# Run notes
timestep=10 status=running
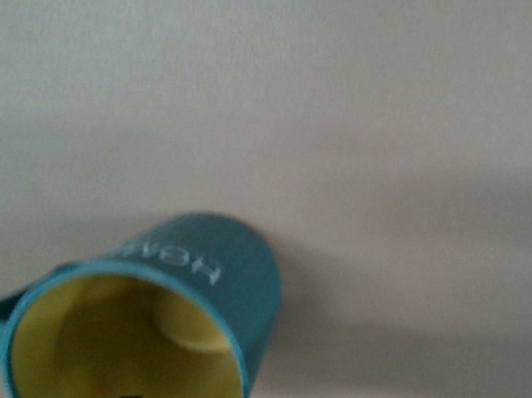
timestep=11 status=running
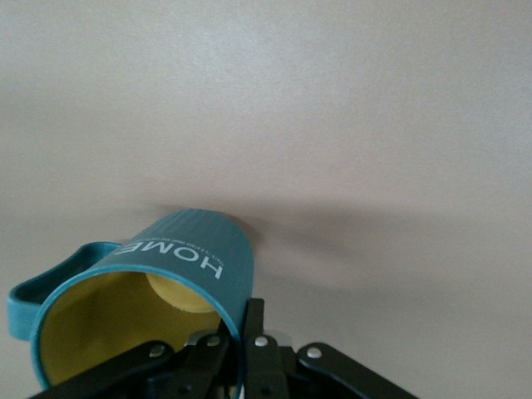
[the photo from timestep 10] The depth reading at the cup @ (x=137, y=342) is 10 in.
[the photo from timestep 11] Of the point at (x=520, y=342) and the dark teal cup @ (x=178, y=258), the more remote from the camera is the point at (x=520, y=342).
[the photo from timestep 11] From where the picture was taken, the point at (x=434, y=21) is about 8 in away.
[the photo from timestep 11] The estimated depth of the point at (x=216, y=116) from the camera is 9 in.
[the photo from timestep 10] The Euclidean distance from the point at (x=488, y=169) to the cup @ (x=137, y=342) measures 7 in.
